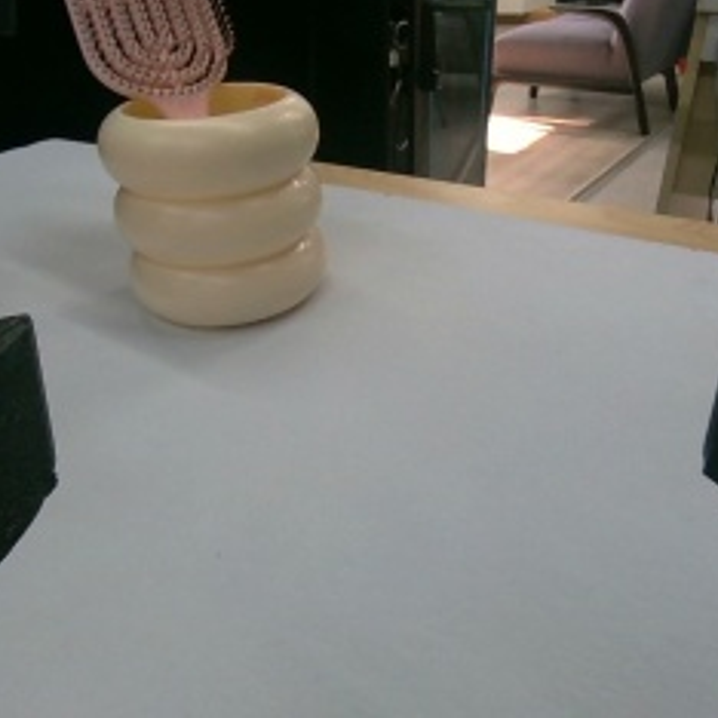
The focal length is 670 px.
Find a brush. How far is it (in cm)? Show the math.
Location: (151, 29)
Edge pixels: (81, 50), (228, 50)
Size in the image = 228 - 81 = 147 px
Physical size ≈ 6.9 cm
Depth = focal length * physical size / size in the image = 670 * 6.9 / 147 = 31.4 cm
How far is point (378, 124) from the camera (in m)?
1.564
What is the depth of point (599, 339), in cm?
30.0
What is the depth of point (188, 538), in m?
0.214
